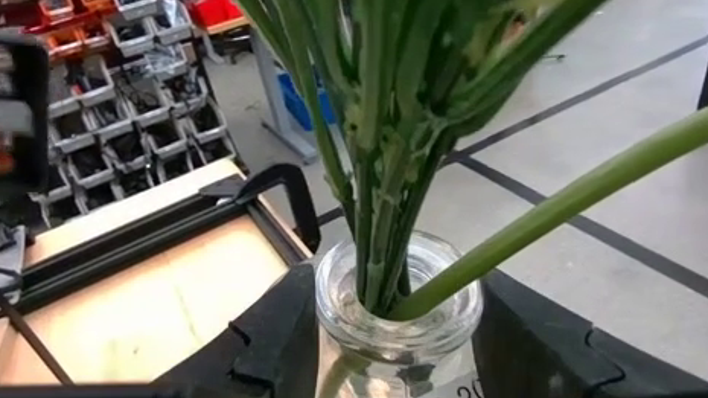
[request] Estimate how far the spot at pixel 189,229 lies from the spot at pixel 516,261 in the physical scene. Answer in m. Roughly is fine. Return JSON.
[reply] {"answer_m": 1.3}
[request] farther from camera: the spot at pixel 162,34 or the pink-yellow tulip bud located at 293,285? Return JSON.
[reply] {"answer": null}
